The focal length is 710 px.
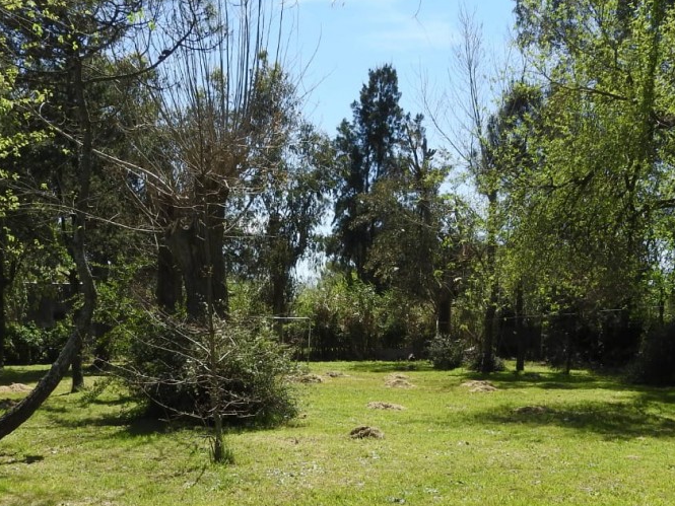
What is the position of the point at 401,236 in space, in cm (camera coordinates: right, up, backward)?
(291, 66, -3263)

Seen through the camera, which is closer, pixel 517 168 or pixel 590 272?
pixel 590 272

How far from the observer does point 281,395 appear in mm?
12206

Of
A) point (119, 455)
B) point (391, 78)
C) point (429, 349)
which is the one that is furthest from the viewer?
point (391, 78)

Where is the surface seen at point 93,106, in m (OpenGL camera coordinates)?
(-5.54, 3.26, -16.81)

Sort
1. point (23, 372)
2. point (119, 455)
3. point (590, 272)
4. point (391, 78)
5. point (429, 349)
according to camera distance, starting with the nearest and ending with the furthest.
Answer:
1. point (119, 455)
2. point (590, 272)
3. point (23, 372)
4. point (429, 349)
5. point (391, 78)

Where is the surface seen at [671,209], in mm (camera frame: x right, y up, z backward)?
(7114, 891, -15317)

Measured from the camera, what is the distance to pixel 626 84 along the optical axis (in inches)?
559

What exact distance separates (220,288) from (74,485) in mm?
6941

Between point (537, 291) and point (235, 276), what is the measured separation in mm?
17041

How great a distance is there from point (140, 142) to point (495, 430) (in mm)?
8439

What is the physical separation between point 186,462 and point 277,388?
11.6ft

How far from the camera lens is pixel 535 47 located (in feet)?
53.5

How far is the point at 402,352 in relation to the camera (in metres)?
34.2

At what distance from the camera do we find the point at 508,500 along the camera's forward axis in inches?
276

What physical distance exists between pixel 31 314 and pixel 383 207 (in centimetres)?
1730

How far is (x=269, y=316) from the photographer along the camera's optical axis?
12.0 metres

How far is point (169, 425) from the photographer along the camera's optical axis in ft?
38.3

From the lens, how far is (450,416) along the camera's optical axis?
1376 cm

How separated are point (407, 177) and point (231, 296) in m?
17.5

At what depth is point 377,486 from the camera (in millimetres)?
7581

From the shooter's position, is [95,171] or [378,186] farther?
[378,186]

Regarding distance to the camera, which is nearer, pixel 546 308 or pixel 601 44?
pixel 601 44
